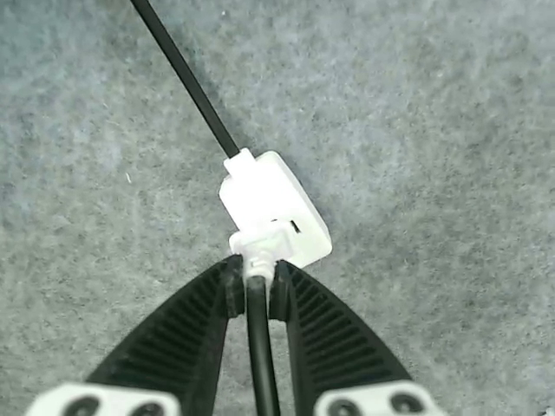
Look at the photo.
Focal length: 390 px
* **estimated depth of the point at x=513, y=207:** 0.183 m.
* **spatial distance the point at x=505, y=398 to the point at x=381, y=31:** 0.223 m.
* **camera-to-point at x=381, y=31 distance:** 0.149 m.
